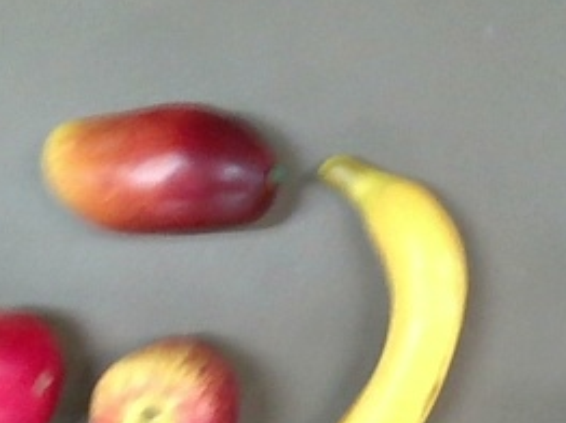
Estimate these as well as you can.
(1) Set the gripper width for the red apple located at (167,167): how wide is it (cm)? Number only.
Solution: 6.2
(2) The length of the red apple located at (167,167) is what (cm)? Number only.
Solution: 12.3
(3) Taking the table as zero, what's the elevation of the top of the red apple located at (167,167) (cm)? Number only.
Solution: 5.6
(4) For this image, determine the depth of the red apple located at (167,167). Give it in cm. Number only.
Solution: 39.8
